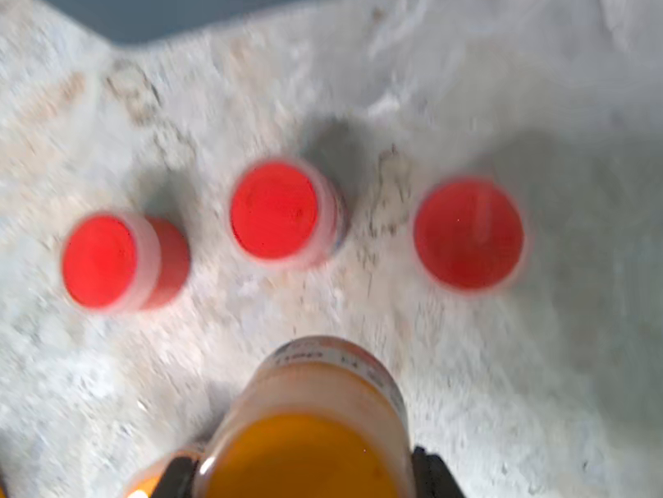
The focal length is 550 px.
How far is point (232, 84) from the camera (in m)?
0.217
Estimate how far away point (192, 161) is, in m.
0.216
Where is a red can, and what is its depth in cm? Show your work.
Location: (126, 253)
Opposite edges: (61, 262), (189, 262)
Apparent size = 189 - 61 = 128 px
Physical size ≈ 4.4 cm
Distance = focal length * physical size / apparent size = 550 * 4.4 / 128 = 18.9 cm
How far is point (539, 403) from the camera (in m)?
0.167
